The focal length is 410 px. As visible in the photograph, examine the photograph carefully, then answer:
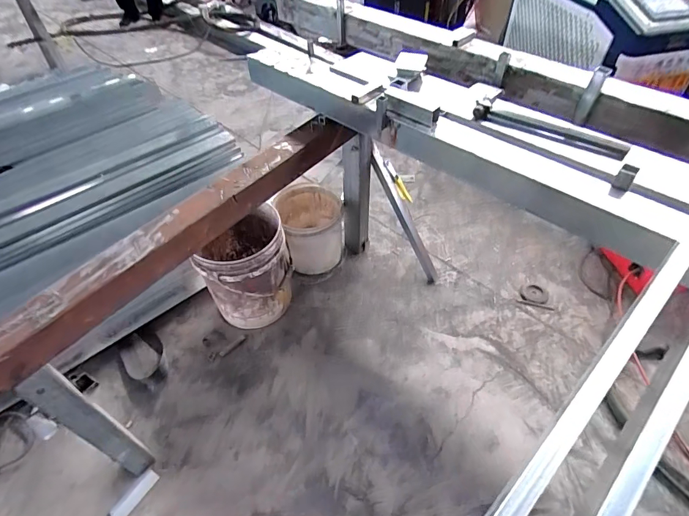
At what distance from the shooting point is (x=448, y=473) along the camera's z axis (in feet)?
3.718

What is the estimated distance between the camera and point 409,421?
1.222m

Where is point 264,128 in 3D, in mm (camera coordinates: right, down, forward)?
(-462, -746, 2365)

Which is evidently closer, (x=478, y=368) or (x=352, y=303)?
(x=478, y=368)

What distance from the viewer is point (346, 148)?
1337 mm

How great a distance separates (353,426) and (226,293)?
0.568 metres

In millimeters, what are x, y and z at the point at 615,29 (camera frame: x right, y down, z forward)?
(945, -796, 1435)

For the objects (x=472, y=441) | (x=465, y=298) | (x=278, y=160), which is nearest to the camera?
(x=278, y=160)

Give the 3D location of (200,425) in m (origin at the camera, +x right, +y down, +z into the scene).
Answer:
(-0.447, 0.520, 1.277)

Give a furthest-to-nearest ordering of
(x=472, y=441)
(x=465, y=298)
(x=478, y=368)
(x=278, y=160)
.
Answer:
(x=465, y=298) > (x=478, y=368) > (x=472, y=441) > (x=278, y=160)

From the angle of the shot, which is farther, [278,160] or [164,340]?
[164,340]

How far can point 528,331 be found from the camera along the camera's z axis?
1400 millimetres

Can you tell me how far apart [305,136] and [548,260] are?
106.9 centimetres

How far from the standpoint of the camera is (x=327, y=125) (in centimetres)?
115.7

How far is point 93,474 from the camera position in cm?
117.1

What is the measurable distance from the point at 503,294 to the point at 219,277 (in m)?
0.995

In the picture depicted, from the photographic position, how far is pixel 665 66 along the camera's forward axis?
4.823 feet

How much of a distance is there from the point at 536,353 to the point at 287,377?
815 mm

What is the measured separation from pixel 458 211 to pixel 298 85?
0.952 m

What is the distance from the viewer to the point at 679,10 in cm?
133.7

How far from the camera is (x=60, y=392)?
839 mm

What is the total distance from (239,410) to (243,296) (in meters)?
0.357

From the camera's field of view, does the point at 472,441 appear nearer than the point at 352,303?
Yes
